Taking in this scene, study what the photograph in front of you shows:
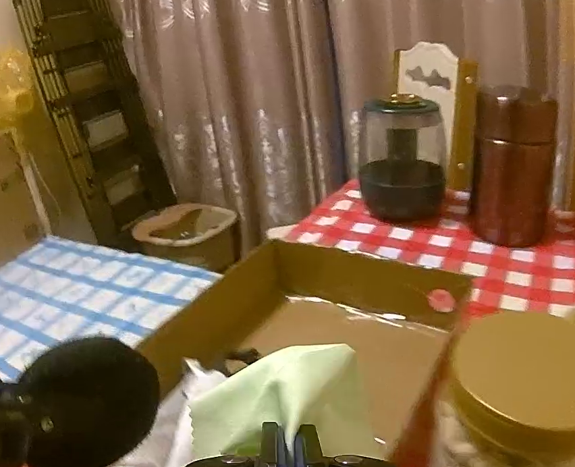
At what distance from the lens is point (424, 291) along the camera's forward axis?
18.04 inches

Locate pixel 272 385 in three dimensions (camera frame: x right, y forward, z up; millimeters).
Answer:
(-5, 151, -46)

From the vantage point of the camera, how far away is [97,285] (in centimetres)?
121.0

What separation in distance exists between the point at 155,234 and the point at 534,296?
70.49 inches

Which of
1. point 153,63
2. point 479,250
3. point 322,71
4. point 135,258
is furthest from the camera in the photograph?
point 153,63

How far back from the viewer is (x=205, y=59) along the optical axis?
76.19 inches

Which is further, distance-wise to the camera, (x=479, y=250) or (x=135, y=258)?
(x=135, y=258)

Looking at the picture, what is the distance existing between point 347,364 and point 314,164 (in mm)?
1722

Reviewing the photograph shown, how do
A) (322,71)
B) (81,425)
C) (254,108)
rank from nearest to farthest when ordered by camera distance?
(81,425)
(322,71)
(254,108)

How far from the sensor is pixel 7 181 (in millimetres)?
1424

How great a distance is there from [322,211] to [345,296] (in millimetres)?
257

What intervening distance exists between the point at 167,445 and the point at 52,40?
205.8 centimetres

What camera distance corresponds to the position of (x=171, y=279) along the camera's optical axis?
118.8 centimetres

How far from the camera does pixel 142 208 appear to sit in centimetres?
233.5

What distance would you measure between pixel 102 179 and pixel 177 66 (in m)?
0.597

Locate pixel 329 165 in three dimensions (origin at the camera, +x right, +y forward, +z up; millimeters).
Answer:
(149, 1826, 248)

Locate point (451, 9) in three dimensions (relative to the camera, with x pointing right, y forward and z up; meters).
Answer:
(0.505, 1.422, 0.720)

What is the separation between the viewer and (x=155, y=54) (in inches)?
82.55

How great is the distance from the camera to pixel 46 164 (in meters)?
1.880

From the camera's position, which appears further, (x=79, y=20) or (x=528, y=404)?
(x=79, y=20)

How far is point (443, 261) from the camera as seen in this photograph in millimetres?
585

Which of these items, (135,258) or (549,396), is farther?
(135,258)

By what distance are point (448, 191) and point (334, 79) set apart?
1.060 metres
